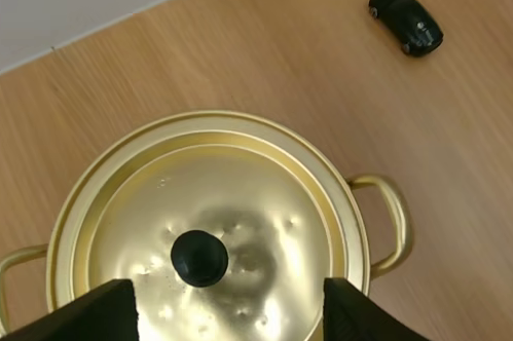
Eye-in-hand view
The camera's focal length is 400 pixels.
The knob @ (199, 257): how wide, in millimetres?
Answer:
Close to 28 mm.
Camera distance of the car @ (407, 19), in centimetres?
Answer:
Somewhere near 30.7 cm.
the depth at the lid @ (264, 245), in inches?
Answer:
The camera is 8.3 in from the lid @ (264, 245).
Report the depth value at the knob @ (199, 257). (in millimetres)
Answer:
Approximately 183 mm.
